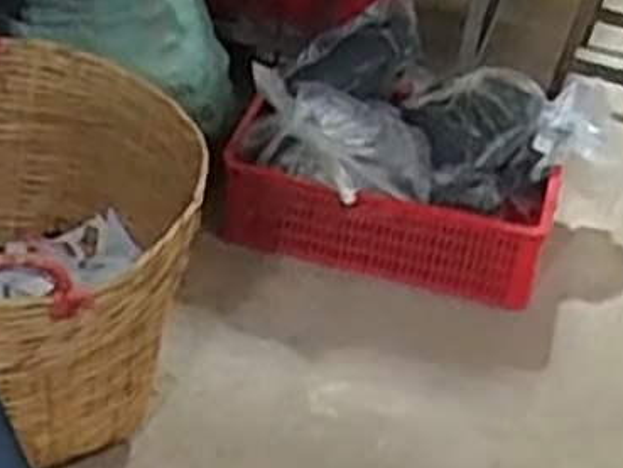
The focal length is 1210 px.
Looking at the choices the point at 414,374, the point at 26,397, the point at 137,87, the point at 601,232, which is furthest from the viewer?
the point at 601,232

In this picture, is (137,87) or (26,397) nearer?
(26,397)

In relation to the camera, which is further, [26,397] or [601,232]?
[601,232]

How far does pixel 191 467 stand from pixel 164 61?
779 millimetres

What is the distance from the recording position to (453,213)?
233.8cm

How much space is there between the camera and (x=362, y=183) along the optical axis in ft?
7.65

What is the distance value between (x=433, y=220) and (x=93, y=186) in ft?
2.21

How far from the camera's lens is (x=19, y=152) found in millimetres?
2094

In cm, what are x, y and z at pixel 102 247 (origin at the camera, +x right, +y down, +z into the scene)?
(-37.2, 2.4, 212.8)

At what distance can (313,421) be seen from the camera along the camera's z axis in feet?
6.75

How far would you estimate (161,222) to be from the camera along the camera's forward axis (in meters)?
2.15

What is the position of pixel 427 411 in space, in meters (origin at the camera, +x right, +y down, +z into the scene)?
(0.202, 0.307, 2.106)

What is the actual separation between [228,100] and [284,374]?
2.101ft

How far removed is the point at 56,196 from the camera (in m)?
2.14

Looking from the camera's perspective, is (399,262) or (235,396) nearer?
(235,396)

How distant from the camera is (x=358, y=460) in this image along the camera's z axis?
2018 mm

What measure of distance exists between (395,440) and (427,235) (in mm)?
493

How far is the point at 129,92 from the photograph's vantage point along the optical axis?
1.98 metres

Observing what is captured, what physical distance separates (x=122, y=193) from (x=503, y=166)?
761 mm

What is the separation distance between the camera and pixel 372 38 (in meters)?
2.88

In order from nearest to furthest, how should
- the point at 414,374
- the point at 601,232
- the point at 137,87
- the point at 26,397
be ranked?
the point at 26,397, the point at 137,87, the point at 414,374, the point at 601,232

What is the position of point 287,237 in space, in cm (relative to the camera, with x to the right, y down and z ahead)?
(-4.9, 0.7, 249.9)

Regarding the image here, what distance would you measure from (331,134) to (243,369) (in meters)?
0.52
